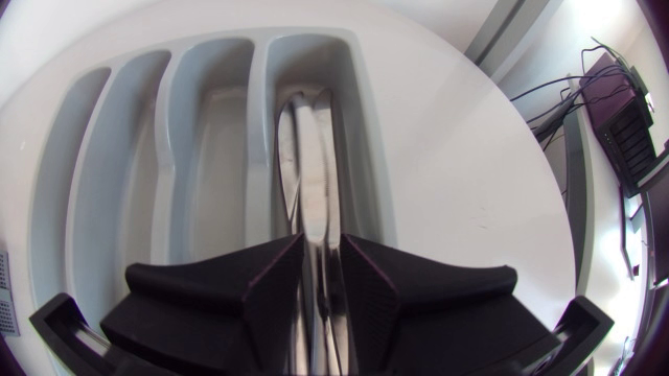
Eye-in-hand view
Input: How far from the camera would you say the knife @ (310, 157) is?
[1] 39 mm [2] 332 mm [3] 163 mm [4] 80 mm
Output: 3
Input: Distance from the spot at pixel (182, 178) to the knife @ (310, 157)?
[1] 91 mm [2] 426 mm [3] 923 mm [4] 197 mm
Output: 1
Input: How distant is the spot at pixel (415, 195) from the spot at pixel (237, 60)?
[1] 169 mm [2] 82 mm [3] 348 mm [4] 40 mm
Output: 1
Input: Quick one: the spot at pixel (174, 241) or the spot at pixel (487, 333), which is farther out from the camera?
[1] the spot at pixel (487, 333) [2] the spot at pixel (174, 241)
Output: 2
